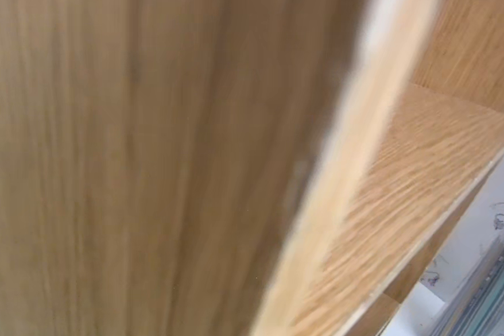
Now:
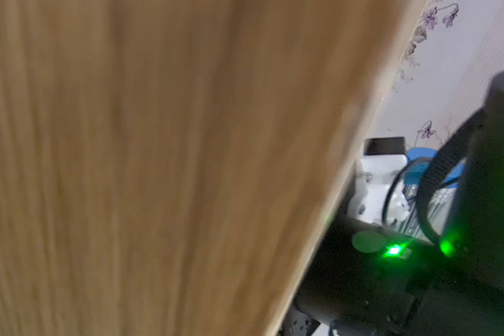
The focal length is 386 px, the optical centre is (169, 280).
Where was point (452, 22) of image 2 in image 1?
out of view
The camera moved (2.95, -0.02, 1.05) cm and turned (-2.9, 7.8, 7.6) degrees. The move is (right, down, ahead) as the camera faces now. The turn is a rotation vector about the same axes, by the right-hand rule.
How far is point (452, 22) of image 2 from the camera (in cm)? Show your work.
Match in image 1: out of view, so can't triangulate
Depth: about 55.4 cm
